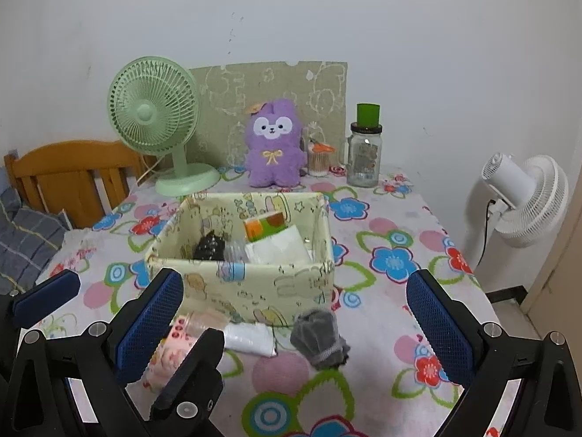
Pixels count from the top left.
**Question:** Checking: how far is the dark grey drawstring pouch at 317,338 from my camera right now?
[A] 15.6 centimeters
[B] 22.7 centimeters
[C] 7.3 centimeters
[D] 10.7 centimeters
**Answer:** [B]

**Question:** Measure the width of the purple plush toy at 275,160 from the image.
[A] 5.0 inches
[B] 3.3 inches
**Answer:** [A]

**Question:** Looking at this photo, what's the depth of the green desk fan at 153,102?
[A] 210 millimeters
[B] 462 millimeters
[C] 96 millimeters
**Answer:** [B]

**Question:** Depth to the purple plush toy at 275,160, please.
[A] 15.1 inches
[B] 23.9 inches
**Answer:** [B]

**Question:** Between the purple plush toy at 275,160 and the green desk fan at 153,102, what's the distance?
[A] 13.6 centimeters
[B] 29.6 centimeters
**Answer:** [B]

